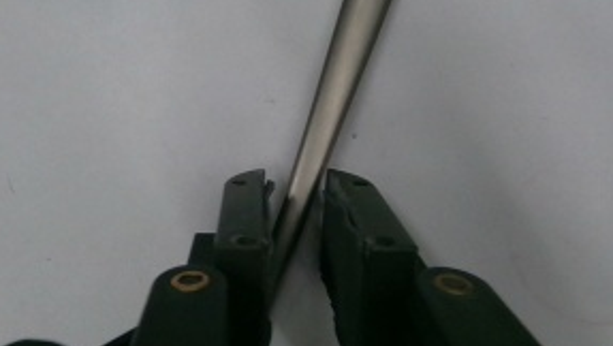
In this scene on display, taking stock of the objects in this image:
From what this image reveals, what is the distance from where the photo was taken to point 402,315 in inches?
2.79

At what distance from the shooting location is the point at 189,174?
0.364ft

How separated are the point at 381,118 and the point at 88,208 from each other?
7.5cm

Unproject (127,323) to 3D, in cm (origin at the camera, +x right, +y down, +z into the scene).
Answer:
(-4.2, 3.5, 10.4)

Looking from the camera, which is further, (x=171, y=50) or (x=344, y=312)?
(x=171, y=50)

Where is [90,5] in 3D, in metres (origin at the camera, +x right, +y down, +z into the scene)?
(-0.056, -0.044, 0.115)

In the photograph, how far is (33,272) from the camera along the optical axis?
0.10 meters

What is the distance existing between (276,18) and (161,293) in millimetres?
81

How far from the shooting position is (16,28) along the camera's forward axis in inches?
4.41

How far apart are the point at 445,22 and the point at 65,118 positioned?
9.9 cm

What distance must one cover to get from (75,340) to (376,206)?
77 mm

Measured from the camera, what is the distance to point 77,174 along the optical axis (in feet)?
0.36

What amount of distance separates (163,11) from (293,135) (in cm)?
4.7

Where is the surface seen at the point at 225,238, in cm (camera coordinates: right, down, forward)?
(-1.3, 1.0, 7.1)

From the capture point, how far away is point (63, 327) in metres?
0.10

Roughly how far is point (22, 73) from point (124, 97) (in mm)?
28

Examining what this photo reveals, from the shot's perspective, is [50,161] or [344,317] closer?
[344,317]

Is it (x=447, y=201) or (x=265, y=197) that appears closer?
(x=265, y=197)

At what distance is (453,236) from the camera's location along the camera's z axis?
114mm

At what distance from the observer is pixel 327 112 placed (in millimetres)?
115

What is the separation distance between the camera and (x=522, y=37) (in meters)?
0.12
